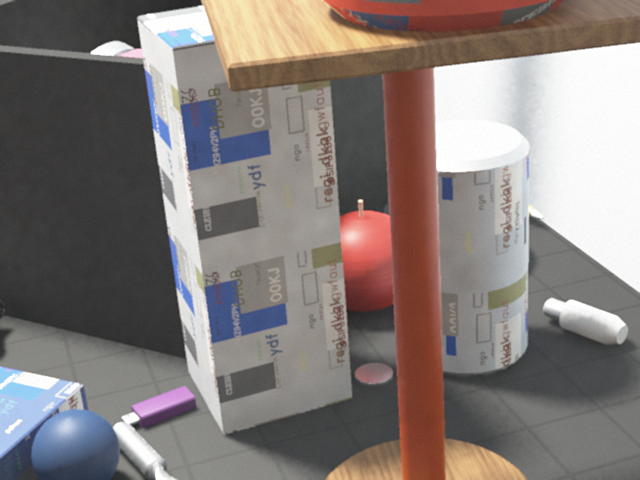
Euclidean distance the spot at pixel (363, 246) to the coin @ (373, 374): 7.6 cm
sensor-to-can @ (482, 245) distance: 53.4 cm
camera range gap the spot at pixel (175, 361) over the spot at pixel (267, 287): 9.1 cm
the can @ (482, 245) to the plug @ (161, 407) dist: 18.1 cm
